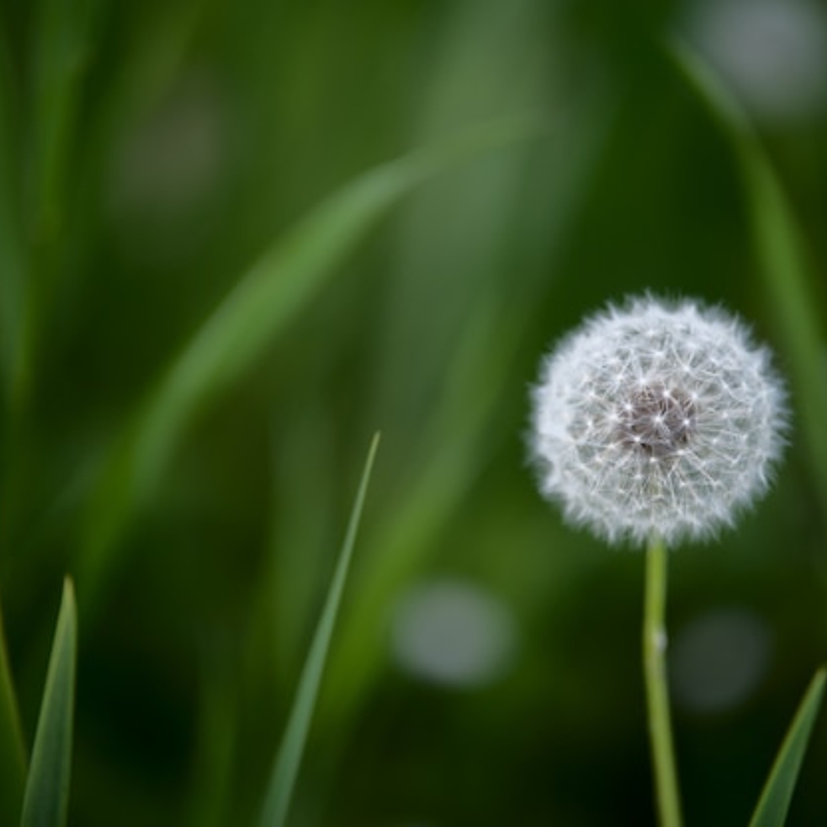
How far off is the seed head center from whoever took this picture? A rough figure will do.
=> About 29 cm
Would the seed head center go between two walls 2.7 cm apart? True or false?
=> True
